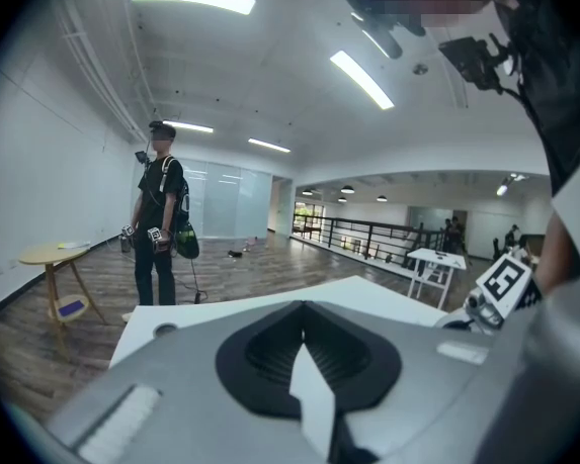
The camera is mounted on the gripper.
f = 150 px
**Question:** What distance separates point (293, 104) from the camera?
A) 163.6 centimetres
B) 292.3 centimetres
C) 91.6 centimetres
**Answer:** B

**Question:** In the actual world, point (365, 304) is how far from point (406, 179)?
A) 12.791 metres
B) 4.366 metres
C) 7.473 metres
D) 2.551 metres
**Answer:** B

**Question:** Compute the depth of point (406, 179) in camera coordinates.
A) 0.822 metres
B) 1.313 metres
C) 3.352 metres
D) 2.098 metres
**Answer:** C

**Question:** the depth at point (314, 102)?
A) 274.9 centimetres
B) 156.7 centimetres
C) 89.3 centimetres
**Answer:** A

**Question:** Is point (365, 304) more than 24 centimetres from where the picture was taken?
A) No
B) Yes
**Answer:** B

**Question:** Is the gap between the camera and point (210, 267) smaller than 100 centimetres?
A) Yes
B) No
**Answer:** B

